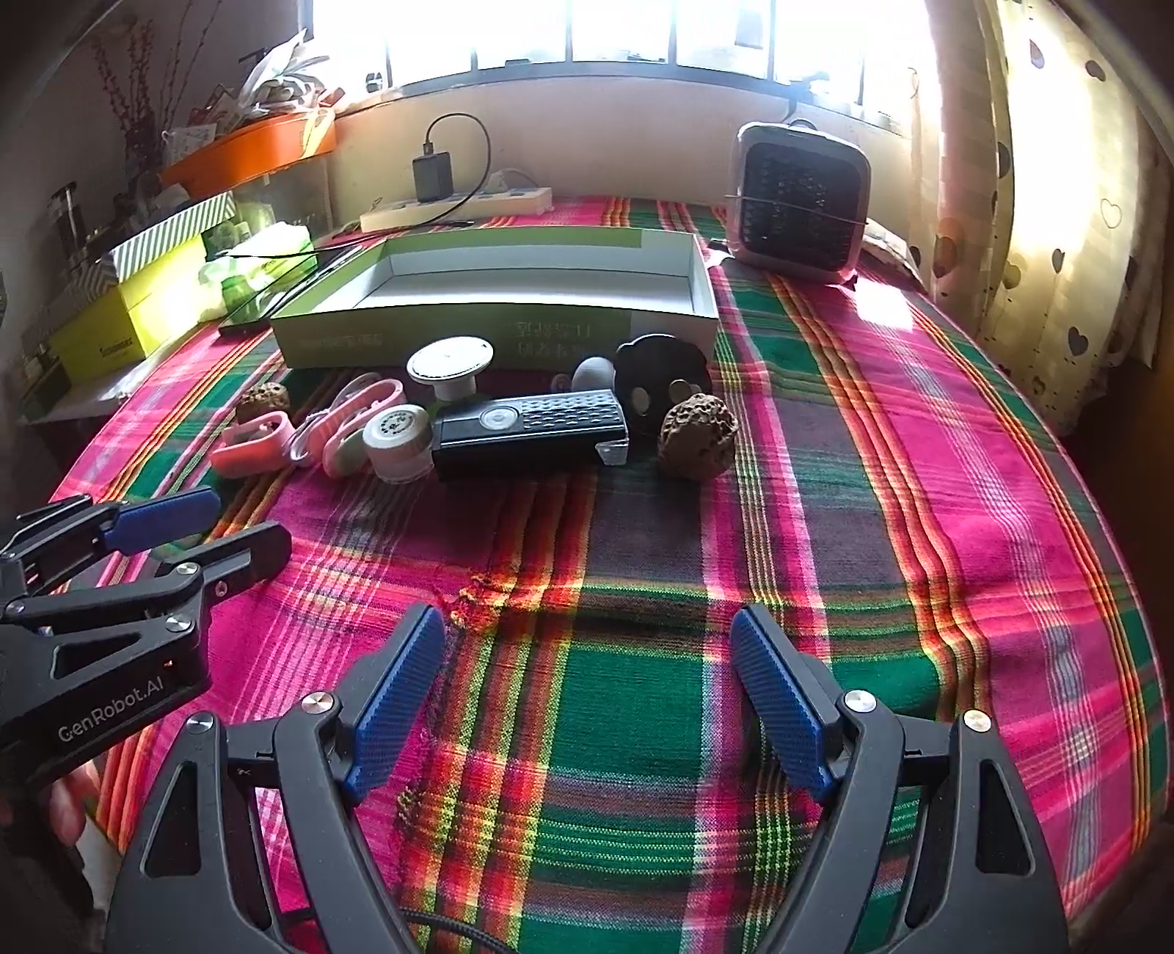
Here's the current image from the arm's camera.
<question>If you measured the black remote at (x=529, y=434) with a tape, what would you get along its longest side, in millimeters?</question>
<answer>65</answer>
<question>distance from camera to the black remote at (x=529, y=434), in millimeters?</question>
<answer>146</answer>
